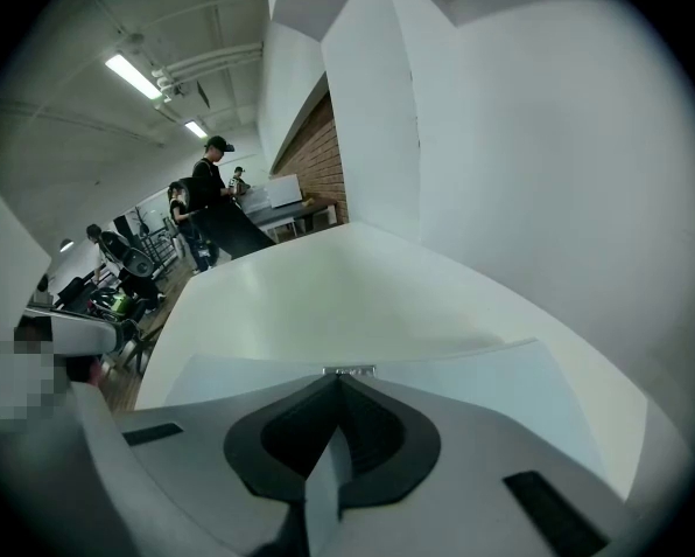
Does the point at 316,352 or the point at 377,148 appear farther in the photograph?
the point at 377,148

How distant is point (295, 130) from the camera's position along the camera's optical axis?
1.293 m

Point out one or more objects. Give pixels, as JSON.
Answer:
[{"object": "pale sheet", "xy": [498, 373]}]

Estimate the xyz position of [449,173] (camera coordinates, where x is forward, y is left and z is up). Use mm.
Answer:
(264, -180, 188)

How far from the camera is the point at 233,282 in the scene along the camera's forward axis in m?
0.373

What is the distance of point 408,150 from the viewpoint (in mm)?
311

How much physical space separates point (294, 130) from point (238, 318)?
174.4 cm

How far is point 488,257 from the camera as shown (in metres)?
0.250

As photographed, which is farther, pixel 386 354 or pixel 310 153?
pixel 310 153

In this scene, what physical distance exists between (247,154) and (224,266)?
15.087ft

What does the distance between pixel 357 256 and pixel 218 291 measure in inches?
12.85

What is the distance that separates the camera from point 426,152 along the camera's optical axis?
0.285 m

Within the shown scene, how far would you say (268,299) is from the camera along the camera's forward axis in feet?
0.967

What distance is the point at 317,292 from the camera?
292mm

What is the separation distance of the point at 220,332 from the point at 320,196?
5.134 feet

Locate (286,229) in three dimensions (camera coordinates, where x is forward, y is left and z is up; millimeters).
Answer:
(3188, 1159, 938)

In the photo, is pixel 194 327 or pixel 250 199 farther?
pixel 250 199

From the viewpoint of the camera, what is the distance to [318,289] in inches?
11.82
